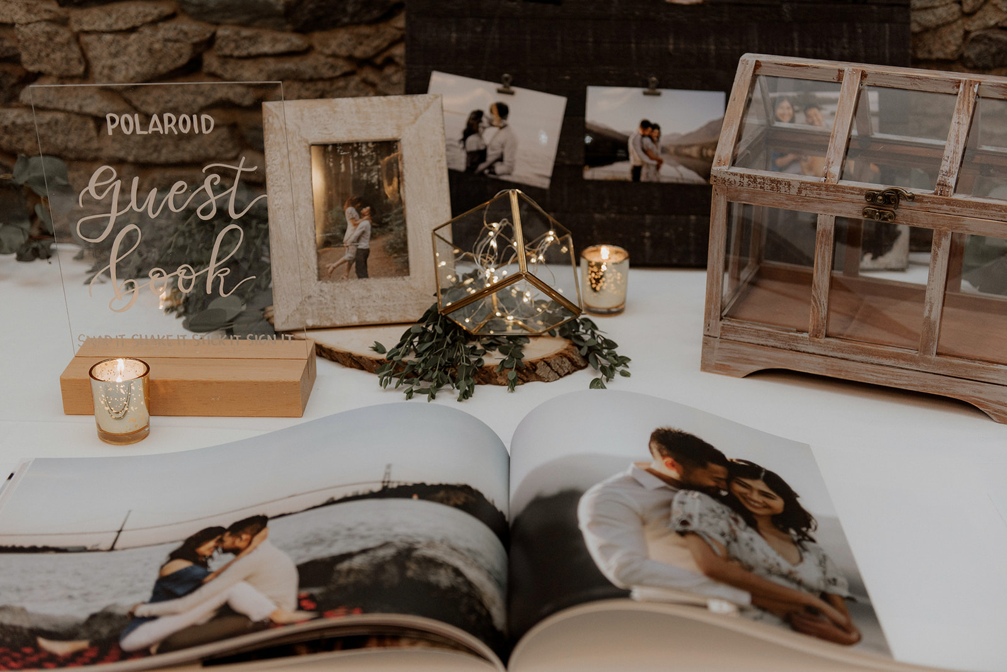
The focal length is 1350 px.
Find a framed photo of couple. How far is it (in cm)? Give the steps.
Location: (354, 207)
Endpoints: (342, 324), (365, 99)
Size in the image = sqrt((365 - 342)**2 + (324 - 99)**2) = 226 px
Real size ~ 21.6 cm
Depth = focal length * real size / size in the image = 1350 * 21.6 / 226 = 129.0 cm
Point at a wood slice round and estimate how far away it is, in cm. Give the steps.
Location: (364, 358)
Endpoints: (307, 336), (585, 364)
Size in the image = sqrt((585 - 307)**2 + (364 - 336)**2) = 279 px
Real size ~ 25.6 cm
Depth = focal length * real size / size in the image = 1350 * 25.6 / 279 = 123.9 cm
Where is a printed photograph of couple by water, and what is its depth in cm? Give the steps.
Location: (678, 520)
Endpoints: (511, 475), (859, 571)
Size in the image = sqrt((859 - 511)**2 + (571 - 475)**2) = 361 px
Real size ~ 25.8 cm
Depth = focal length * real size / size in the image = 1350 * 25.8 / 361 = 96.5 cm
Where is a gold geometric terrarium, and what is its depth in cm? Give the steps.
Location: (506, 268)
Endpoints: (434, 229), (580, 309)
Size in the image = sqrt((580 - 434)**2 + (309 - 229)**2) = 166 px
Real size ~ 15.0 cm
Depth = focal length * real size / size in the image = 1350 * 15.0 / 166 = 122.0 cm
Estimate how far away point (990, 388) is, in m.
1.15
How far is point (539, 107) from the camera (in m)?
1.42
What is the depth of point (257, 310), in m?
1.24
